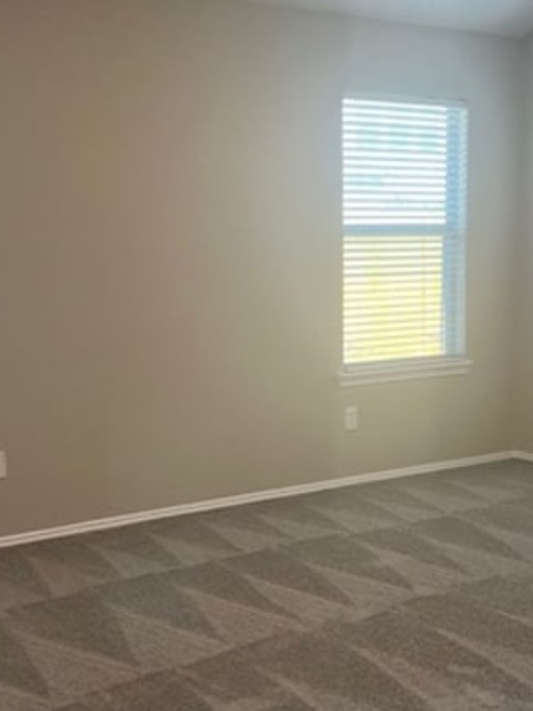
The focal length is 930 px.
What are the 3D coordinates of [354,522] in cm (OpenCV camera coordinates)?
(41, 78, 433)

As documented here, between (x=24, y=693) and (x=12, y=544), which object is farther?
(x=12, y=544)

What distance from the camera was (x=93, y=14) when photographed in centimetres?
405

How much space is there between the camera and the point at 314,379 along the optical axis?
4.83 m

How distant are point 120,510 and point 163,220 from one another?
1.36m

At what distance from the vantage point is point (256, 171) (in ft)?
14.9

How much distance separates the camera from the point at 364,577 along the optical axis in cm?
361

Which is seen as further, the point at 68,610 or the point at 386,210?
the point at 386,210

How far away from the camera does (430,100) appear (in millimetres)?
5133

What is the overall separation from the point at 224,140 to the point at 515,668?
2736 mm

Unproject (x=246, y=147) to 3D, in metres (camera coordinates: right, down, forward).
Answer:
(-0.10, -1.01, 4.51)

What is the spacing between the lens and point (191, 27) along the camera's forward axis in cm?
431

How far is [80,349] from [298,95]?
5.55ft

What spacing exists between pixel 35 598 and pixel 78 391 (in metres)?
1.03

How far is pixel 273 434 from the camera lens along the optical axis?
4730 millimetres

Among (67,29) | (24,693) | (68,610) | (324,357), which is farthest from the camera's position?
(324,357)

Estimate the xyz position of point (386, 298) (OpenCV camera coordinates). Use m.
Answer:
(0.66, -0.32, 5.12)

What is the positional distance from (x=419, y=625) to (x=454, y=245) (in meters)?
2.74

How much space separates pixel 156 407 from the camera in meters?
4.36

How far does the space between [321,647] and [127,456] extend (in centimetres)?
162

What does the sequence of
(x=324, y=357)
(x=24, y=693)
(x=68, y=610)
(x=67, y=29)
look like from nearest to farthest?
(x=24, y=693) → (x=68, y=610) → (x=67, y=29) → (x=324, y=357)

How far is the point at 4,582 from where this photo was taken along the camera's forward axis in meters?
3.61
